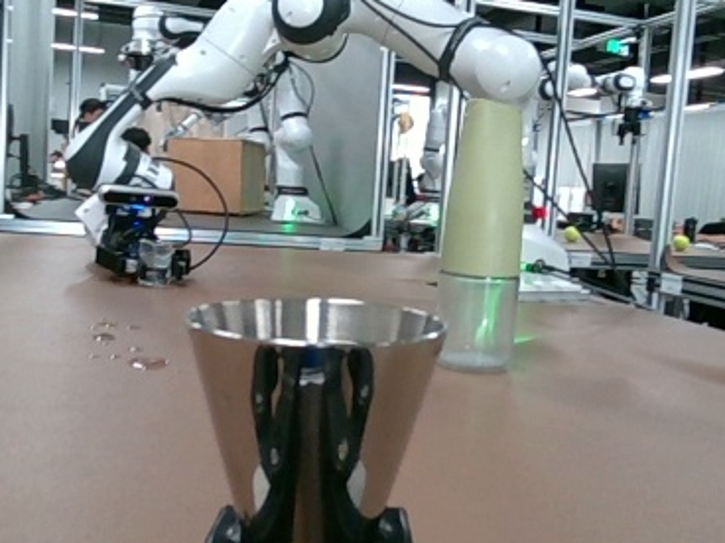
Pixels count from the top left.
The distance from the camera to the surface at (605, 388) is 0.636 m.
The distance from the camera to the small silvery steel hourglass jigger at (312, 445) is 0.119 m.
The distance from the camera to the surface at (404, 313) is 0.149 m.
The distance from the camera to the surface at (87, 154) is 1.155 m.
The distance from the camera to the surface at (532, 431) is 0.503 m.
